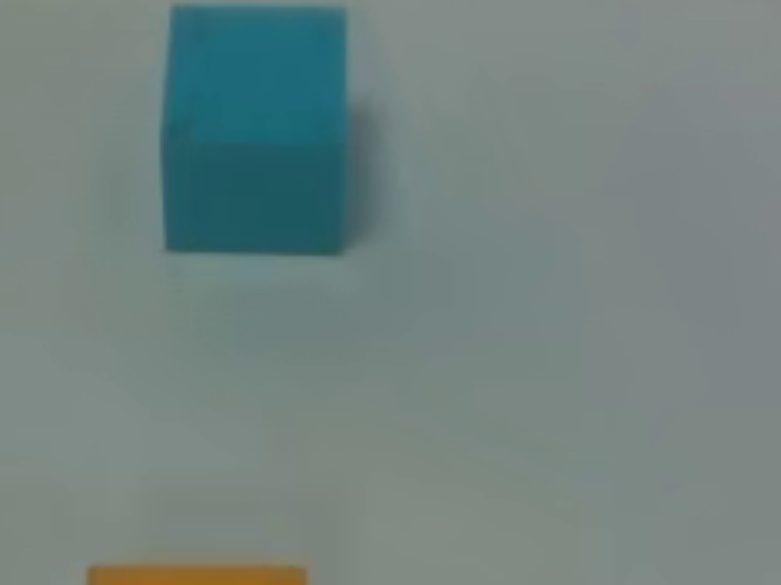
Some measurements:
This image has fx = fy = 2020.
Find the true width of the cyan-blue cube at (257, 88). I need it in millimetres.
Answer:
35 mm
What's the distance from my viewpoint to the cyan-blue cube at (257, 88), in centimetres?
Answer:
I'd say 39.3 cm.
